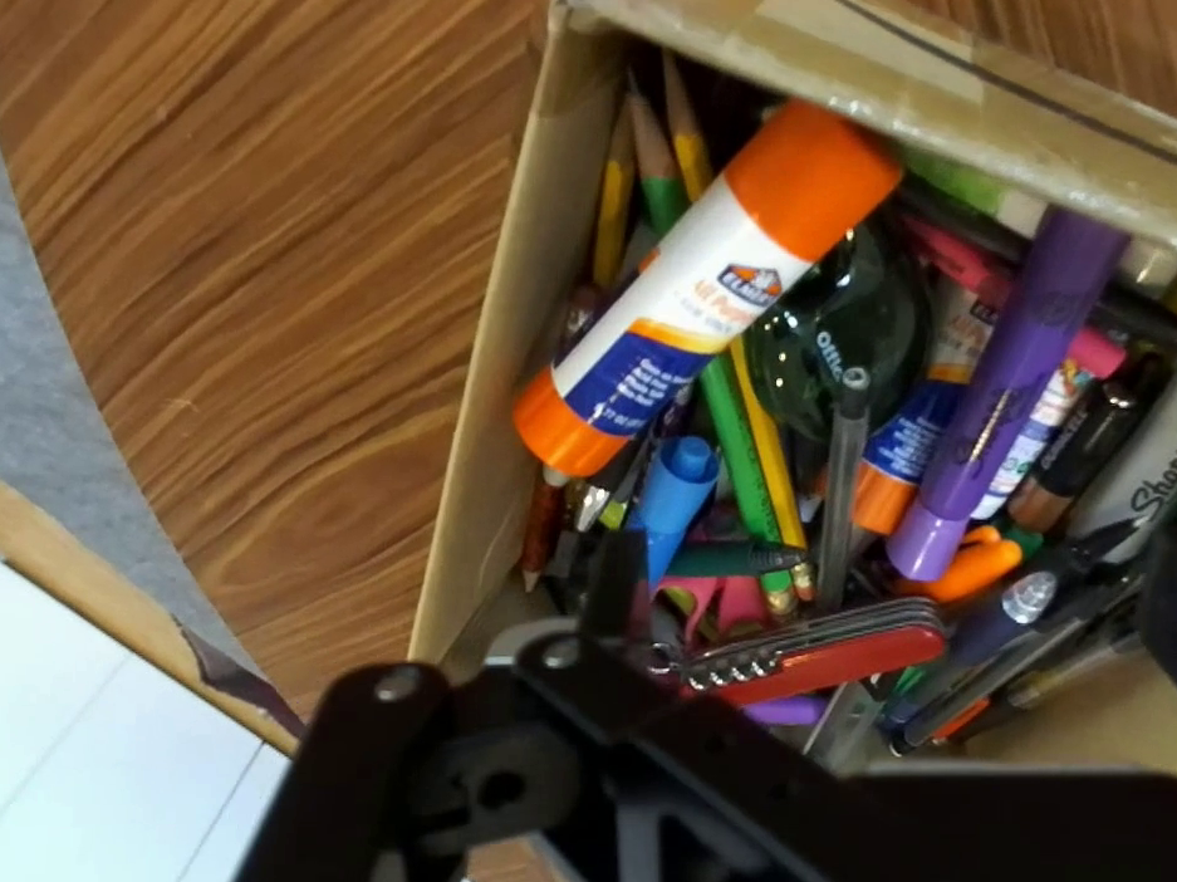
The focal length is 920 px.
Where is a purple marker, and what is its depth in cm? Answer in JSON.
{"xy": [1003, 390], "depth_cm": 21.8}
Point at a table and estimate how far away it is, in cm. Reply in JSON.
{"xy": [254, 289], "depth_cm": 32.6}
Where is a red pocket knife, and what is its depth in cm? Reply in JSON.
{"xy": [820, 653], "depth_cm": 27.1}
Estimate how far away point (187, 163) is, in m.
0.301
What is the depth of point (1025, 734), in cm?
29.7
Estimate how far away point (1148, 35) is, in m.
0.230
